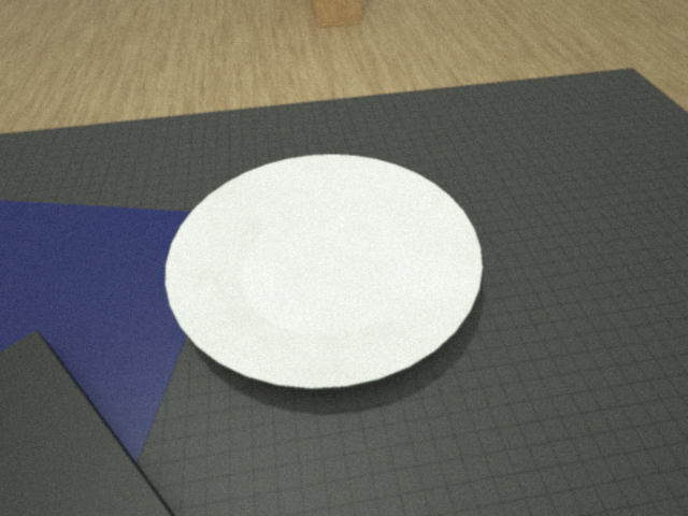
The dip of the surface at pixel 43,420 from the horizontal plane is 0 degrees.
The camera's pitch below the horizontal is 47 degrees.
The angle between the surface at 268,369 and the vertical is 66 degrees.
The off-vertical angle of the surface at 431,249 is 65 degrees.
